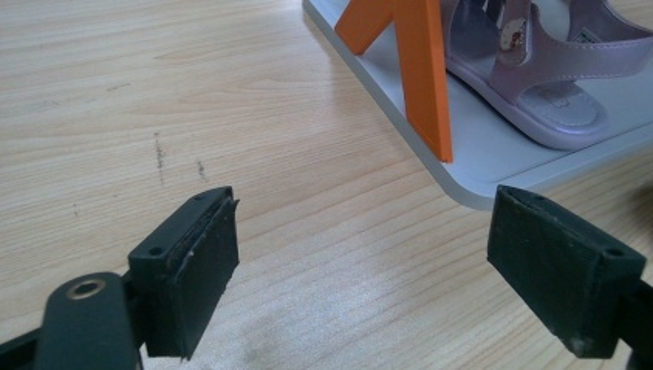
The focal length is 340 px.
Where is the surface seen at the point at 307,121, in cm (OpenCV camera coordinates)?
(-1.2, -4.0, 21.3)

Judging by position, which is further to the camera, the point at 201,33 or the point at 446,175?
the point at 201,33

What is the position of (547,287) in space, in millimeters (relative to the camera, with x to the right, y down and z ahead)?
(51, 23, 76)

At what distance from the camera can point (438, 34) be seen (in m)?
0.160

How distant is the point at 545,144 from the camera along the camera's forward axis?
7.62 inches

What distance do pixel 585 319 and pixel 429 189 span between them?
12.2cm

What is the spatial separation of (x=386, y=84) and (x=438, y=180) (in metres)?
0.078

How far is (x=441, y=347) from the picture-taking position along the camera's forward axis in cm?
13.8

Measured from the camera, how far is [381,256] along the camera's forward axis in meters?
0.161

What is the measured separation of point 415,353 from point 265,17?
27.6cm

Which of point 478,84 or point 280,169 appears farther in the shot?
point 478,84

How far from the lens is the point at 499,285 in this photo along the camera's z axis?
0.510 ft

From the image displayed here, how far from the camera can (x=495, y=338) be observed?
0.141 metres

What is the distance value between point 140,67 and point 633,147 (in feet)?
1.076

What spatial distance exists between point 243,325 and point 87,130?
0.154m

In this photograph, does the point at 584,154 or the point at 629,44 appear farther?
the point at 584,154

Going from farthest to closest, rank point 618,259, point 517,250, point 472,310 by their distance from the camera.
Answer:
point 472,310 > point 517,250 > point 618,259

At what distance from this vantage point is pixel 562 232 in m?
0.072

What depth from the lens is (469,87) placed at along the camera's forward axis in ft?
0.756

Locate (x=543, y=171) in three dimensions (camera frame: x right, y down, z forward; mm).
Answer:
(121, -8, 185)

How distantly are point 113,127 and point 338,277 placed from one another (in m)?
0.162

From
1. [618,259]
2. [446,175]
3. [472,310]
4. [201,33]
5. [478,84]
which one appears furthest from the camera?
[201,33]

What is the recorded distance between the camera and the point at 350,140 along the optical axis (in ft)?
0.674
